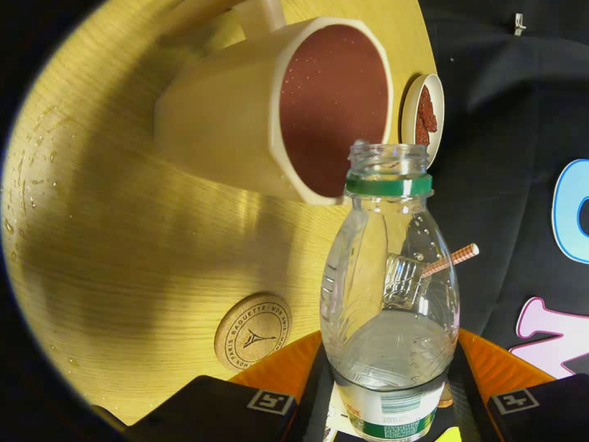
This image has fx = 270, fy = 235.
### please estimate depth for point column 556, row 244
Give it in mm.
385 millimetres

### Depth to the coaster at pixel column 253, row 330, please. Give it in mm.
281 millimetres

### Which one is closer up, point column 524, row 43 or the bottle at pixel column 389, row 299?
The bottle at pixel column 389, row 299

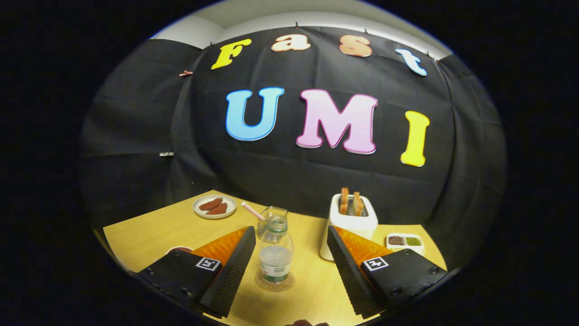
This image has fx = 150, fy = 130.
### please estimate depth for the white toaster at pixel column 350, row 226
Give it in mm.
288 millimetres

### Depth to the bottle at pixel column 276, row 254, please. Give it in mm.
202 millimetres

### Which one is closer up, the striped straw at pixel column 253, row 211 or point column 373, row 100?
The striped straw at pixel column 253, row 211

